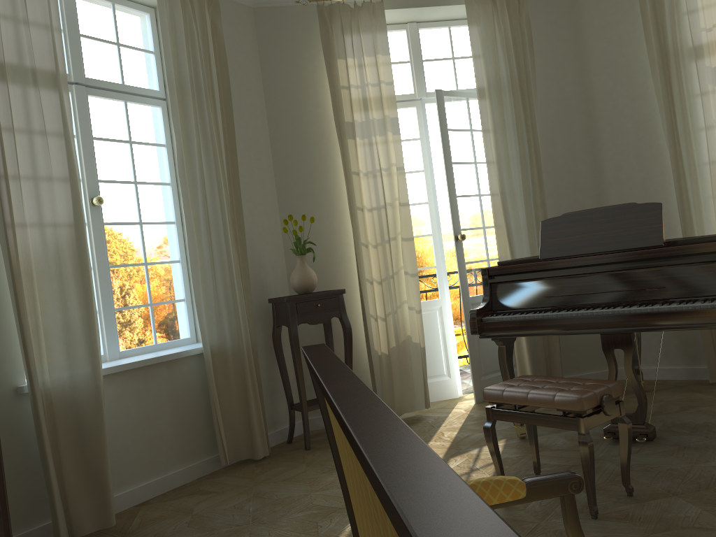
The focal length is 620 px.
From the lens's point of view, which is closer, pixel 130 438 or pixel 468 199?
pixel 130 438

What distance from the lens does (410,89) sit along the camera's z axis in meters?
5.58

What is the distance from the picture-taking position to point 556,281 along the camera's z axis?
379cm

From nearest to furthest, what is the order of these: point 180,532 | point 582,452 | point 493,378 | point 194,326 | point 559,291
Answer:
point 582,452 < point 180,532 < point 559,291 < point 194,326 < point 493,378

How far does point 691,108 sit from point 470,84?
5.97ft

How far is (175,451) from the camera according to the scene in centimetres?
405

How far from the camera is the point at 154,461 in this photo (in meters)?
3.92

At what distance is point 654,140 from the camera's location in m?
5.17

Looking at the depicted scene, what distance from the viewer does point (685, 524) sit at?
262 cm

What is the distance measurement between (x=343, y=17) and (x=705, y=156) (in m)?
3.05

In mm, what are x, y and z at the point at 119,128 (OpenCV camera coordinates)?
(-1665, -980, 4335)

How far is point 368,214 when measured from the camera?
16.3ft

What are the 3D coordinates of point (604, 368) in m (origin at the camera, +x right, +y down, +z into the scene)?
(2.16, 0.87, 5.44)

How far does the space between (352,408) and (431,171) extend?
200 inches

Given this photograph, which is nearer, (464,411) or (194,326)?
(194,326)

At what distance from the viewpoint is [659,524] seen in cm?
265

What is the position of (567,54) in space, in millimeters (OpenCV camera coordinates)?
(1844, -1881, 5460)

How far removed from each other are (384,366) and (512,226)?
1.55m

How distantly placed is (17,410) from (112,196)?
5.14 feet

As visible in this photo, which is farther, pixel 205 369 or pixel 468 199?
pixel 468 199

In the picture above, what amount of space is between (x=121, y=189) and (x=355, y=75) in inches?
79.7

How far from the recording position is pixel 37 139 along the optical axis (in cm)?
337

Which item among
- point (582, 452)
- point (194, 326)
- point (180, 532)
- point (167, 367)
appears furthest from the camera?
point (194, 326)
